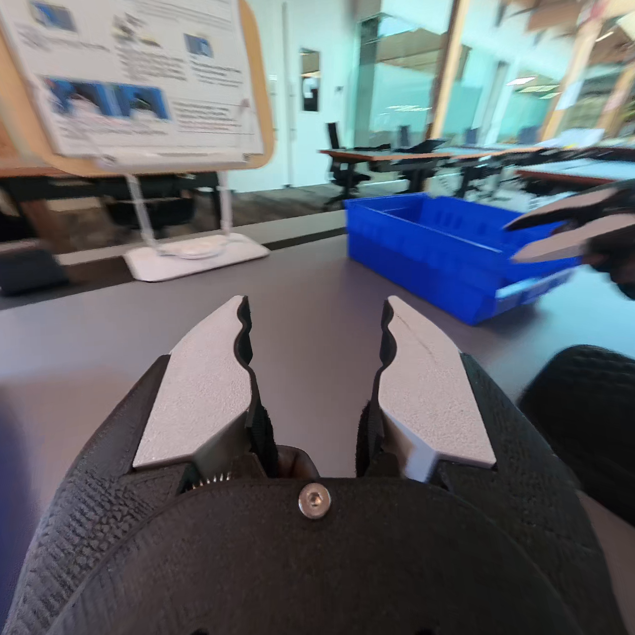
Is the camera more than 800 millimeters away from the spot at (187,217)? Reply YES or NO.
YES.
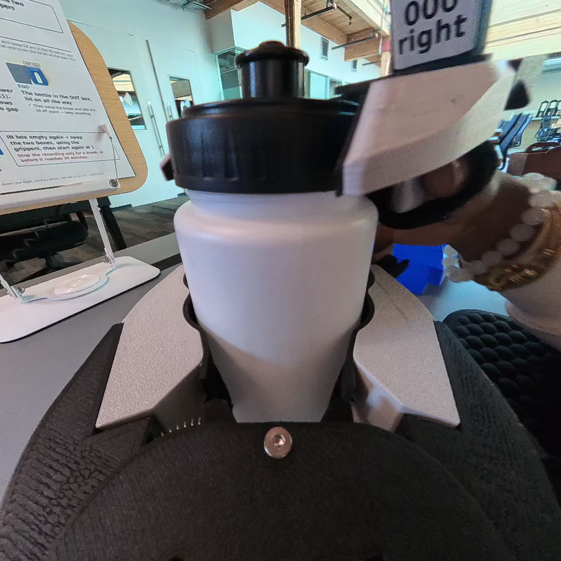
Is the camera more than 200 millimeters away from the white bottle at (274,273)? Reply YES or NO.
NO.
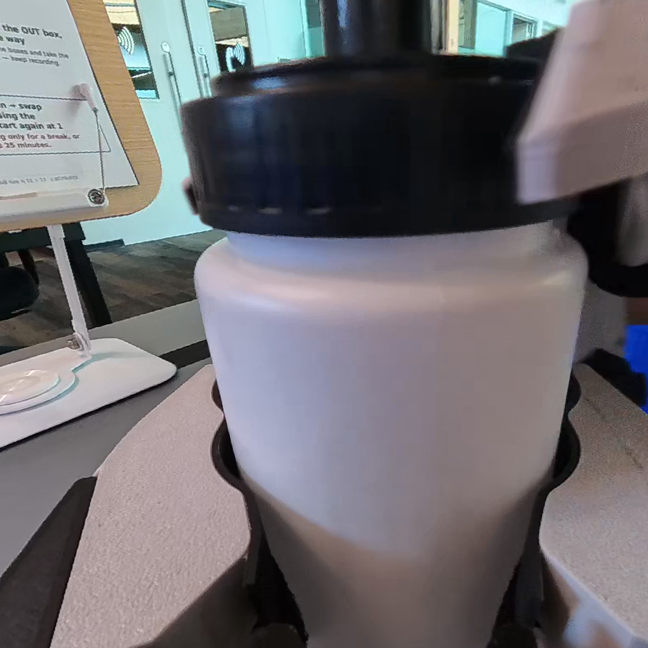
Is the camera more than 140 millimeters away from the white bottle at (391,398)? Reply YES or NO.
NO.
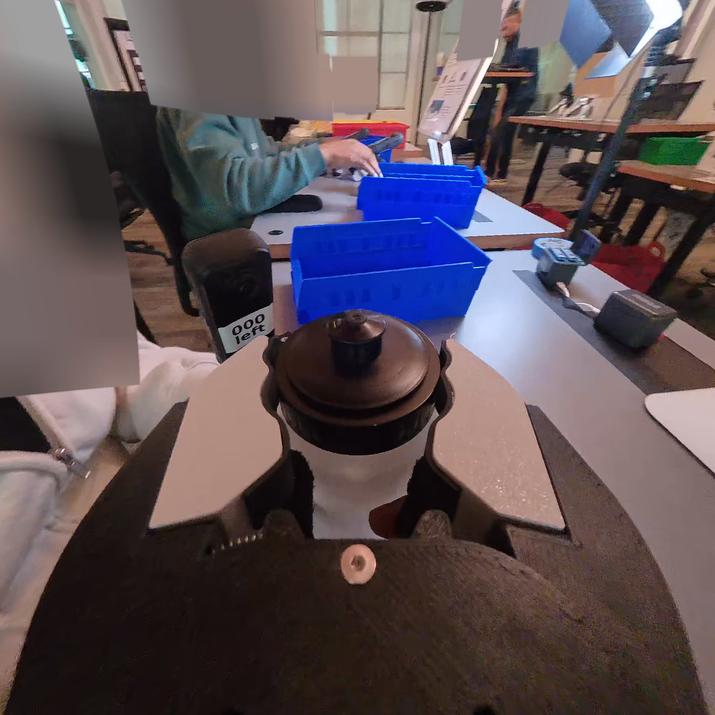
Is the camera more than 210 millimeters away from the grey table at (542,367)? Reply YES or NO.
YES.
